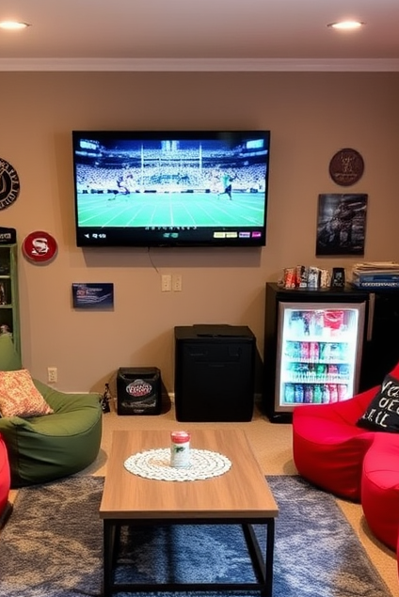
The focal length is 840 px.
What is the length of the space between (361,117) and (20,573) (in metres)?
4.17

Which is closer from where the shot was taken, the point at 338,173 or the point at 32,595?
the point at 32,595

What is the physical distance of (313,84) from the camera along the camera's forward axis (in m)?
6.27

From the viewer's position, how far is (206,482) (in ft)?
12.3

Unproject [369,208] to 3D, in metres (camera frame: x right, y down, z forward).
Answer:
(1.27, -0.66, 6.43)

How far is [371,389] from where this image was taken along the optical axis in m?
5.80

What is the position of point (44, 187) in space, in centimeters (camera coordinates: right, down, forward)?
(-115, -81, 632)

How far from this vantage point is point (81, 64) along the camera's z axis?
6122mm

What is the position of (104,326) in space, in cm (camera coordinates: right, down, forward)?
(-73, 23, 646)

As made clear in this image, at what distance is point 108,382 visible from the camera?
653cm

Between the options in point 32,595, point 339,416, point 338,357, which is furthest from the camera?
point 338,357

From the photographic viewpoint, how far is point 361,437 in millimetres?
4668

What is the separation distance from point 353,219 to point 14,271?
2.55 meters

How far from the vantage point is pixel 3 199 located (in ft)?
20.7

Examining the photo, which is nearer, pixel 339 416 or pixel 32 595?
pixel 32 595

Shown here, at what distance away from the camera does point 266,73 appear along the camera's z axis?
625 centimetres

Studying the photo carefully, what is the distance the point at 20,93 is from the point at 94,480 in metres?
2.95

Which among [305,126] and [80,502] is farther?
[305,126]

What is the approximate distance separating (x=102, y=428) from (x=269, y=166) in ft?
7.56

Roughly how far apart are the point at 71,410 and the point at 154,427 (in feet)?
2.93

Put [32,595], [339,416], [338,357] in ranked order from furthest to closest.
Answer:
1. [338,357]
2. [339,416]
3. [32,595]

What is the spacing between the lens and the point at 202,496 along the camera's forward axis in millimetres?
3563

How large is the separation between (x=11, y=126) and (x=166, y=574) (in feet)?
12.3
